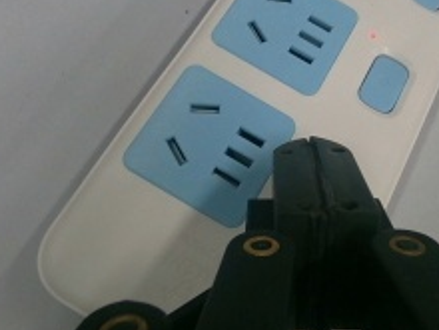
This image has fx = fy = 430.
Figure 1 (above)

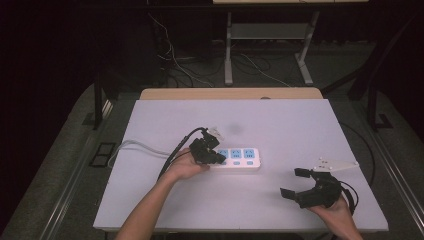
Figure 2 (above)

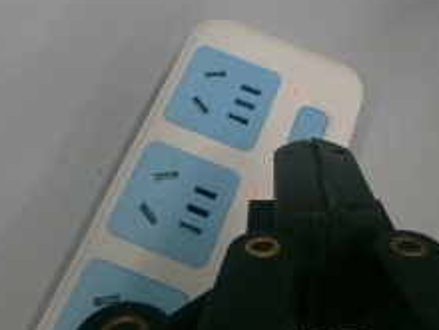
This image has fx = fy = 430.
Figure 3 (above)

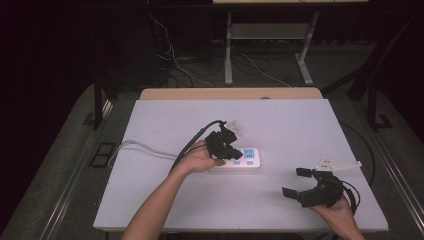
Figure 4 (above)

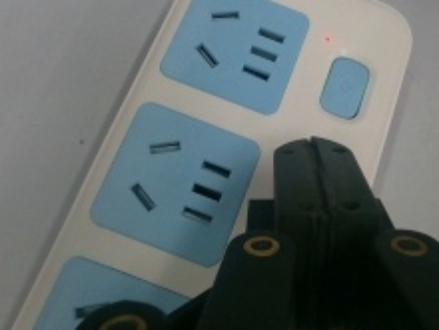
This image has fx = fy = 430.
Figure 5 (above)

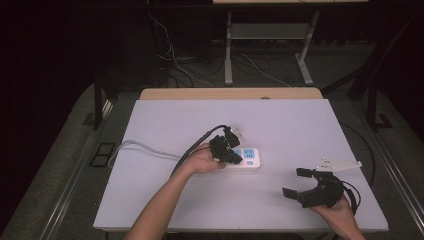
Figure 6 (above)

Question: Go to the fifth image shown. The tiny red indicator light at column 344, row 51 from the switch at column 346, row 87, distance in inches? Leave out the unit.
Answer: 0.4

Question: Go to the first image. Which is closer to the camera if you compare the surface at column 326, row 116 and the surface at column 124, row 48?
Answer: surface at column 326, row 116

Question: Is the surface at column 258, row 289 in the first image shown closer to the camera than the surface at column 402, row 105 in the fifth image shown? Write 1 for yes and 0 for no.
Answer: 1

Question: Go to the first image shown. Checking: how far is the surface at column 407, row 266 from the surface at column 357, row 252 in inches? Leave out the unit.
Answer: 0.5

